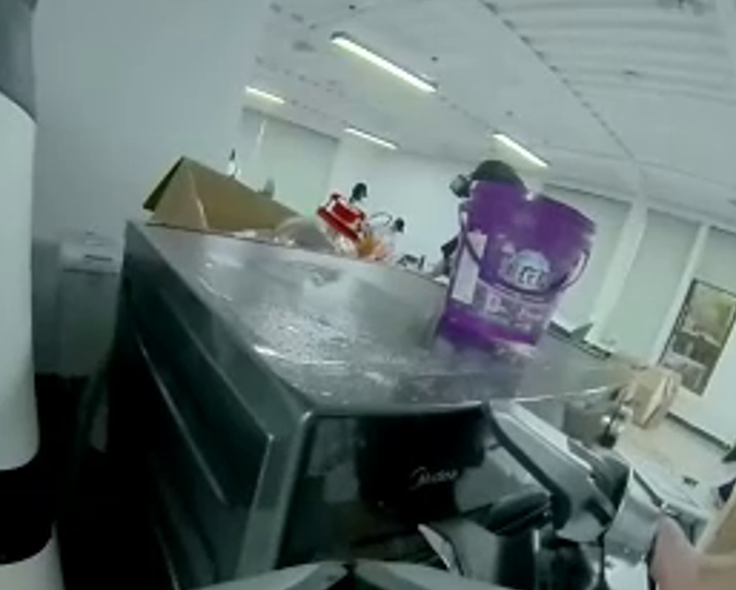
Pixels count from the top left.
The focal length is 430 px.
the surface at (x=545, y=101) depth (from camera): 4.1m
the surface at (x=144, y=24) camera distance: 1.2m
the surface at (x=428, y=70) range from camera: 4.4m
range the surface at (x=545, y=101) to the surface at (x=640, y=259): 2.7m
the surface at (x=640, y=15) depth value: 2.3m
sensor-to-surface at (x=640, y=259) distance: 5.4m
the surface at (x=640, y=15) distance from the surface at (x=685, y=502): 3.1m
